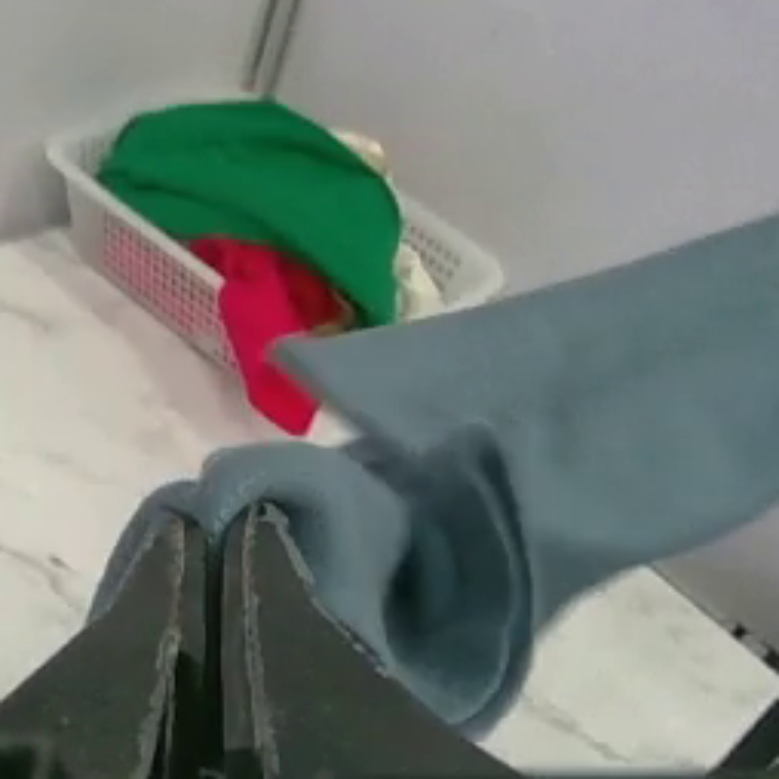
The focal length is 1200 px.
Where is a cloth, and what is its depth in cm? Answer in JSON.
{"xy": [246, 173], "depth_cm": 94.1}
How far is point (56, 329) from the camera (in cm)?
100.1
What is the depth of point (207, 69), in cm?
113.2
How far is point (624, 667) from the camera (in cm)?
87.5
